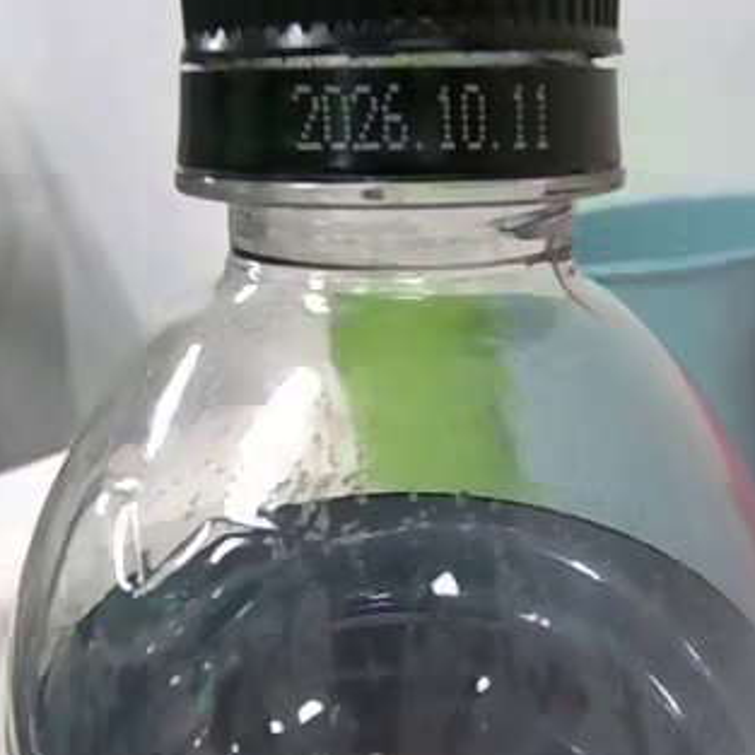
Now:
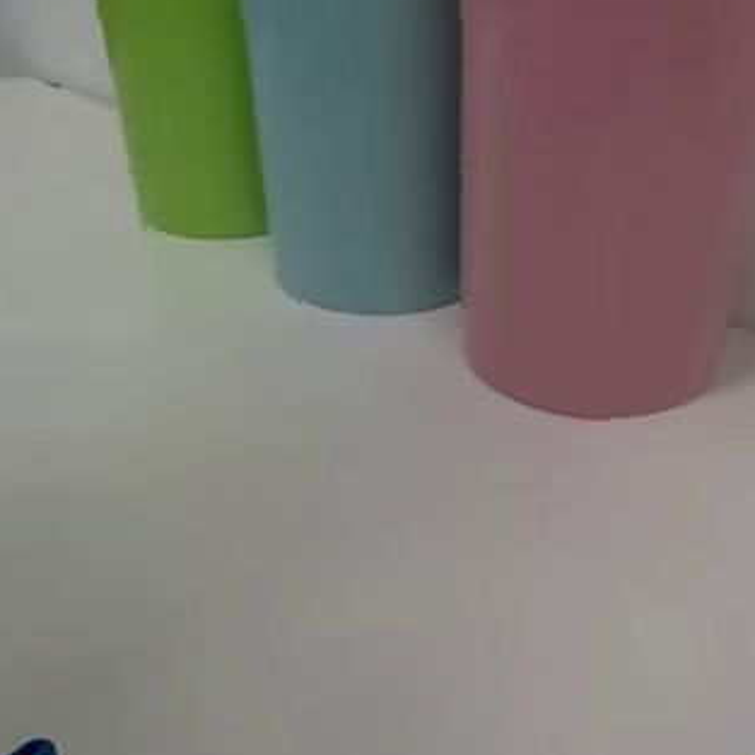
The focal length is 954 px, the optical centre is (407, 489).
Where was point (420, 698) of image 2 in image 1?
out of view
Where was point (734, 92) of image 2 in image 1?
out of view
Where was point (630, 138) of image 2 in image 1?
out of view
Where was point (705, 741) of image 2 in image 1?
out of view
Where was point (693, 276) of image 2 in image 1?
out of view
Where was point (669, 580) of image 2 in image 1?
out of view
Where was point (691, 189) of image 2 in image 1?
out of view
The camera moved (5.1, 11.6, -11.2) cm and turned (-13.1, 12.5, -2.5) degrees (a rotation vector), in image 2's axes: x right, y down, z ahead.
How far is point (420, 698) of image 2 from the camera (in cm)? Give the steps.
In image 1: out of view, so can't triangulate
Depth by eye ≈ 36.0 cm
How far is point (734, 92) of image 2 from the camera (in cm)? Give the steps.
In image 1: out of view, so can't triangulate
Depth by eye ≈ 41.4 cm
